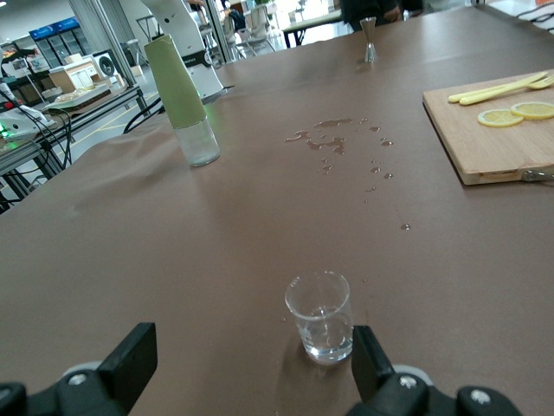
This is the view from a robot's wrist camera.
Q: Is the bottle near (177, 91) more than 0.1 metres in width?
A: no
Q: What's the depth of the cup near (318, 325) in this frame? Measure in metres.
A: Close to 0.246 metres.
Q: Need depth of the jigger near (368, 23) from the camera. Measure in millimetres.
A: Roughly 977 millimetres from the viewpoint.
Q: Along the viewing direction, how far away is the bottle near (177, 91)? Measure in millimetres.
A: Looks like 599 millimetres.
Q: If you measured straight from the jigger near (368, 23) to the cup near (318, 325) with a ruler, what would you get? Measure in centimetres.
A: Looks like 99.3 centimetres.
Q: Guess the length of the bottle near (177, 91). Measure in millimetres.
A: That's around 232 millimetres.
